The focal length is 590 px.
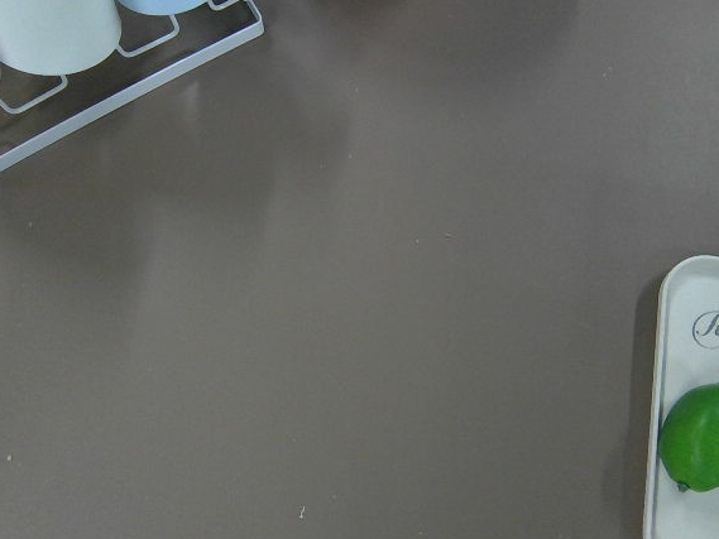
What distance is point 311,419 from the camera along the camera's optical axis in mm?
382

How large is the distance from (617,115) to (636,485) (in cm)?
26.3

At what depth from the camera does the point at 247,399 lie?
383mm

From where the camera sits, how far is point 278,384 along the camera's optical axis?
386mm

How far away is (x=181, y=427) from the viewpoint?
378mm

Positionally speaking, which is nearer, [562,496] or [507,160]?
[562,496]

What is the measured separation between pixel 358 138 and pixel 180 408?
0.727 feet

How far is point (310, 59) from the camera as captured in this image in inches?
17.17

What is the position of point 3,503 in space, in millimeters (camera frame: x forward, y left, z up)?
(364, 221, -145)

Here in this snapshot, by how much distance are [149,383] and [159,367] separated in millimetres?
11

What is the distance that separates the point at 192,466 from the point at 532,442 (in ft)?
0.72

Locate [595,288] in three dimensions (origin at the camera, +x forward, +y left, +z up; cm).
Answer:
(40.8, -16.5, -1.3)

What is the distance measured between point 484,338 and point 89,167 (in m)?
0.30

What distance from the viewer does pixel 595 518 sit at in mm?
376

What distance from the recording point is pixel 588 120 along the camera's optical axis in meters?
0.43

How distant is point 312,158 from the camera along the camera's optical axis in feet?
1.38

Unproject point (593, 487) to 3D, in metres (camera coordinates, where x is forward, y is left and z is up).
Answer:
(0.380, -0.152, -0.143)

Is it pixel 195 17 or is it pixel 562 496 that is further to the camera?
pixel 195 17

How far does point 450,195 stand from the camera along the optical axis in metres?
0.42

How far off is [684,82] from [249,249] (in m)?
0.35
